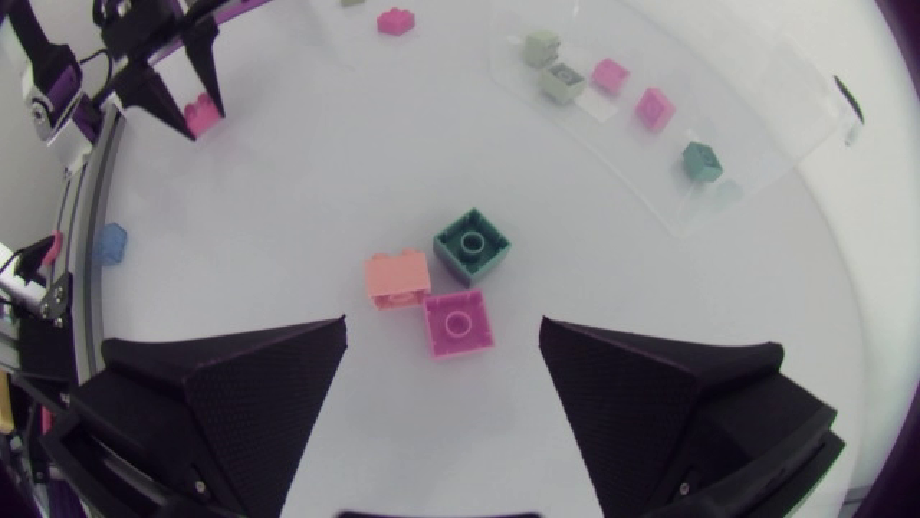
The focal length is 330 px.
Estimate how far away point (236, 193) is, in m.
0.214
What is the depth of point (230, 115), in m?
0.254
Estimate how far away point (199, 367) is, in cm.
3.4
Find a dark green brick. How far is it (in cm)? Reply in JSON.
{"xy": [472, 246], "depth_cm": 18.9}
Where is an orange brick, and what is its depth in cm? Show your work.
Location: (396, 276)
Edge pixels: (365, 283), (429, 276)
Span in pixels = sqrt((429 - 365)^2 + (283 - 276)^2) = 64 px
Actual span: about 3.2 cm
Distance from the camera = focal length * actual span / span in pixels = 330 * 3.2 / 64 = 16.5 cm
